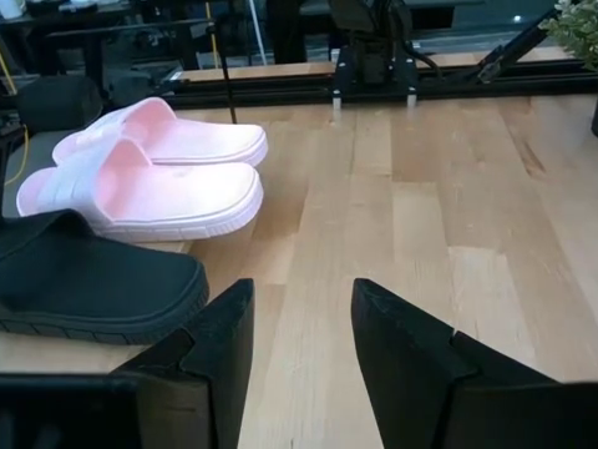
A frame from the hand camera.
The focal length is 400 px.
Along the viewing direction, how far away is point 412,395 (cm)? Its depth is about 7.2 centimetres.
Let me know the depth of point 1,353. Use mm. That's 283 millimetres.
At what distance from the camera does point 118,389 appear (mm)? That's 33 millimetres.
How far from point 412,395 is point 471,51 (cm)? The distance is about 78.8 centimetres.
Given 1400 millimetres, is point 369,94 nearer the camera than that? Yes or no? Yes
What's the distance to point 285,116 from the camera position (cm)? Approximately 64.1 centimetres.
